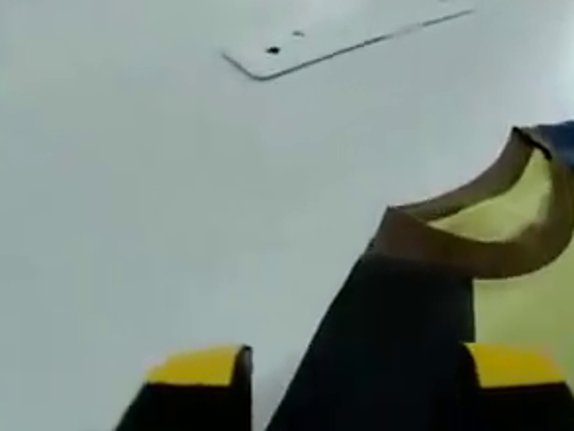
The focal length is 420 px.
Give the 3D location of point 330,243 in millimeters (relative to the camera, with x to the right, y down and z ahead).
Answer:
(20, 13, 189)

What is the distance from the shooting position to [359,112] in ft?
0.82

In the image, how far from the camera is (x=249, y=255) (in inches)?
7.25

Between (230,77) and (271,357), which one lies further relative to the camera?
(230,77)

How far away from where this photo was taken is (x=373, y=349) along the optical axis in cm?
14.5

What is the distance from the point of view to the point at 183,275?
17.7cm

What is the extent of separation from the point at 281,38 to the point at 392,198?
0.18 metres

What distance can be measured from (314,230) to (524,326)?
106 millimetres

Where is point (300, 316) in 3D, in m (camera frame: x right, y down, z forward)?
(0.005, 0.041, 0.166)

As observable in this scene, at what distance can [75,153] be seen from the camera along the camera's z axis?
0.22 meters

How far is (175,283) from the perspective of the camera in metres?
0.17

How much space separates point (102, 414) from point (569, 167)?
0.923 feet

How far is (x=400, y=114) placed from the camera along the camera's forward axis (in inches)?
9.91

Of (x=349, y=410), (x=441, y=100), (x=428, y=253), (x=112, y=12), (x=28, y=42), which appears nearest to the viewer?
(x=349, y=410)

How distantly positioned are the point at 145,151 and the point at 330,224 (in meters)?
0.11

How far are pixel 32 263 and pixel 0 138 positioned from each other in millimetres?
119

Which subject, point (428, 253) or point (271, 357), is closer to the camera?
point (271, 357)

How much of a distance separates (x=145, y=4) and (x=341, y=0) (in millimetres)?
201

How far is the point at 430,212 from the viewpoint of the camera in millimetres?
191

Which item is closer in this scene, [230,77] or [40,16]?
[230,77]

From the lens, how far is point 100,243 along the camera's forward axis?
186mm

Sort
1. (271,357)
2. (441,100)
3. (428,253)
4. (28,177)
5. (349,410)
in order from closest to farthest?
(349,410), (271,357), (428,253), (28,177), (441,100)

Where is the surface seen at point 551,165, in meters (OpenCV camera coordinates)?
(0.162, -0.028, 0.216)
